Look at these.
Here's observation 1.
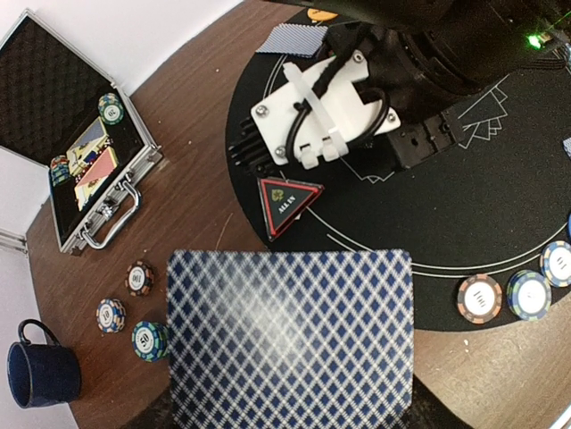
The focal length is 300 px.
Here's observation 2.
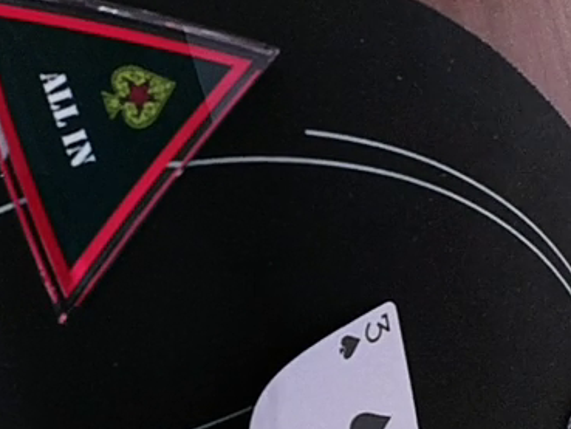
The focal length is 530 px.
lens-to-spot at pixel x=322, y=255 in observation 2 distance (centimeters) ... 12.1
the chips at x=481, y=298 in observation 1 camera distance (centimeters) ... 20.2
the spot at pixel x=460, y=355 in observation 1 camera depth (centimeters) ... 20.2
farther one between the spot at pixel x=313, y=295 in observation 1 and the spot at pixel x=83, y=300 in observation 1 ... spot at pixel x=83, y=300 in observation 1
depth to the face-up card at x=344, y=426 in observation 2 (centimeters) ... 12.1
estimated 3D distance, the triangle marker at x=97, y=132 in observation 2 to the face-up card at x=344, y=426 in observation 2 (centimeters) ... 8.8
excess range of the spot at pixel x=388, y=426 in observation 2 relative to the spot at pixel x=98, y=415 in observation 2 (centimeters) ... 3.4
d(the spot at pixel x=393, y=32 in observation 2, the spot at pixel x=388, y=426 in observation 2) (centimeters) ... 10.5
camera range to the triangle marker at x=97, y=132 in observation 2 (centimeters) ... 9.5
